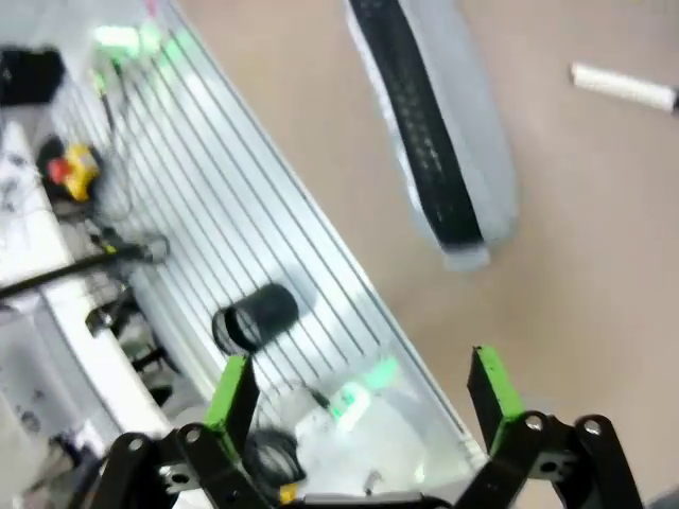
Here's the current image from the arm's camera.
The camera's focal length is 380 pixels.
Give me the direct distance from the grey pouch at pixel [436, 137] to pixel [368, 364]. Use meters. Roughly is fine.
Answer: 0.37
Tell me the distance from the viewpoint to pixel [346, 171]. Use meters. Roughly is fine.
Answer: 0.32
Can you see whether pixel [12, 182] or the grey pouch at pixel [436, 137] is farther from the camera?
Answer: pixel [12, 182]
